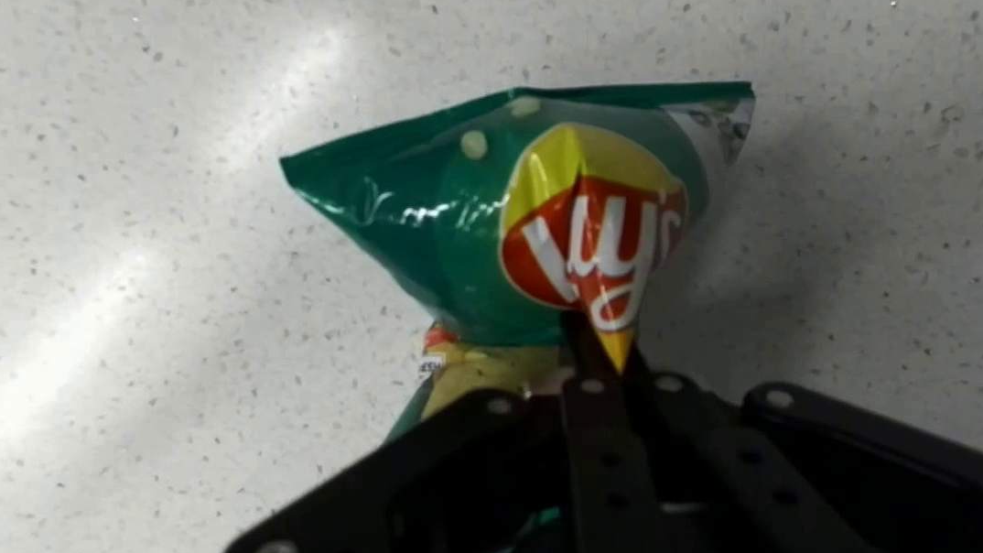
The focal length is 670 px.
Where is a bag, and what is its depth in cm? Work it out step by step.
Position in the image: (437, 227)
Opposite edges: (516, 89), (524, 347)
Apparent span = √((524 − 516)² + (347 − 89)²) = 258 px
Real span ≈ 5.8 cm
Depth = focal length × real span ÷ apparent span = 670 × 5.8 ÷ 258 = 15.1 cm
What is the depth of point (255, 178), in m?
0.22
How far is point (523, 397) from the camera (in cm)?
13.5
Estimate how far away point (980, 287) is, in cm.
21.8
